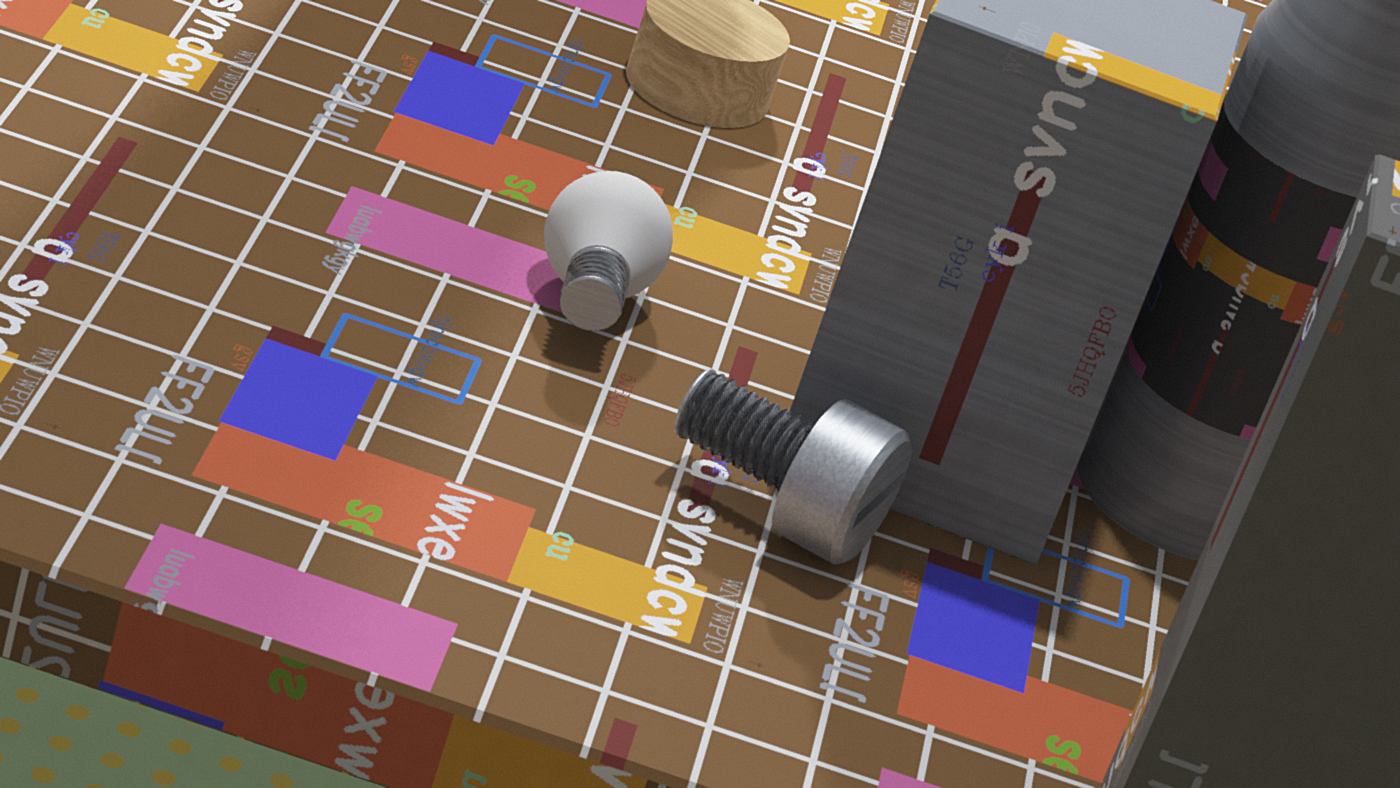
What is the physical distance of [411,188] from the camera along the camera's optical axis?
3.331ft

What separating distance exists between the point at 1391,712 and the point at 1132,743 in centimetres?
6.5

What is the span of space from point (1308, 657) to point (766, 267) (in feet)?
0.908

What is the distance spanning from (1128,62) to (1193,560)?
0.152 metres

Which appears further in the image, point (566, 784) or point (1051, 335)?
point (1051, 335)

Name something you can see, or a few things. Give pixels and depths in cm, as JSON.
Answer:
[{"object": "bolt", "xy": [803, 462], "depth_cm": 89.9}, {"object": "box", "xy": [1016, 243], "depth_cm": 90.1}]

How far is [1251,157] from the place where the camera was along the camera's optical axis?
0.916 m

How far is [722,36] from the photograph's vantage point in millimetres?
1093

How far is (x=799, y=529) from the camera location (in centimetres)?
90.5

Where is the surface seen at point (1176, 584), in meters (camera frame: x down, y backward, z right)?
(0.050, -0.956, 0.125)

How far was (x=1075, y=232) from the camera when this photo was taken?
35.27 inches

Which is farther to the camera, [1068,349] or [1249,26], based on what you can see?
[1249,26]

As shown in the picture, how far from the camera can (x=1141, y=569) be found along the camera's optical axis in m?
0.957

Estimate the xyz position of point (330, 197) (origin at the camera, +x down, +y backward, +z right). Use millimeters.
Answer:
(-54, -999, -101)

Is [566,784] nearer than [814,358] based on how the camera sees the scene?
Yes

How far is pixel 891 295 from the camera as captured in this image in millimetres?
916

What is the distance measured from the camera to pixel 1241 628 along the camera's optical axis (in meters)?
0.799

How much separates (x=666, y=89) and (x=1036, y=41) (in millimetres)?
230
